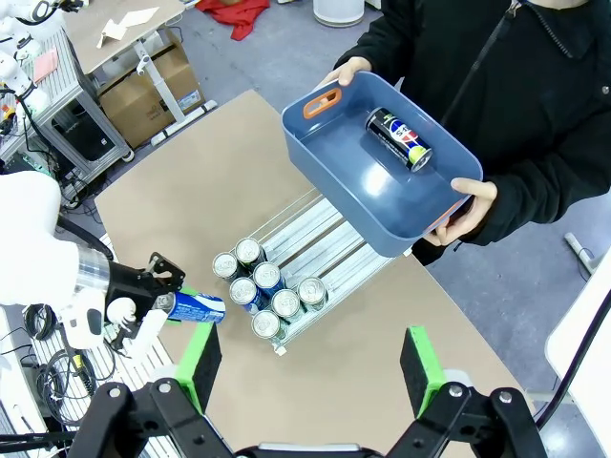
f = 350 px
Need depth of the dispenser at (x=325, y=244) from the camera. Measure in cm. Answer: 79.3 cm
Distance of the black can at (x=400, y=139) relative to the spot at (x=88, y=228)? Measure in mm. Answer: 2037 mm
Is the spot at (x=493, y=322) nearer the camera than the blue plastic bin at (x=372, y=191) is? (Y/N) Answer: N
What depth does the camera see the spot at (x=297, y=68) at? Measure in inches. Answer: 84.5 in
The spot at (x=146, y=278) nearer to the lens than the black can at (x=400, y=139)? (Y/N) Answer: Y
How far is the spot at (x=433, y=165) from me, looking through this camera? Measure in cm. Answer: 54.6 cm
